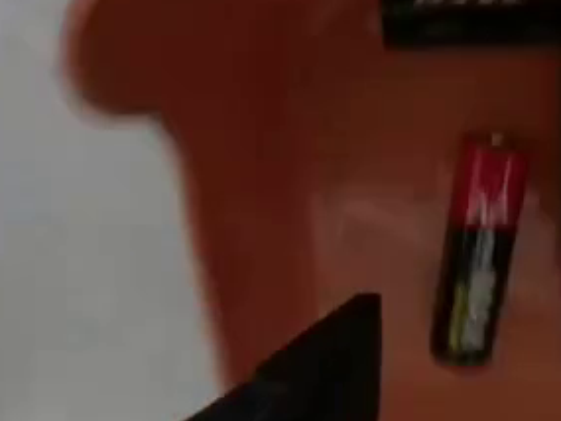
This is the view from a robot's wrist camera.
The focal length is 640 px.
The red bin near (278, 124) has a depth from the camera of 5.0 in.
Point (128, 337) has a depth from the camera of 7.0 in.
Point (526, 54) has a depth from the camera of 4.4 in.
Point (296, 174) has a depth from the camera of 5.2 in.
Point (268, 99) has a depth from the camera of 4.8 in.
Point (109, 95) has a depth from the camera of 3.4 in.
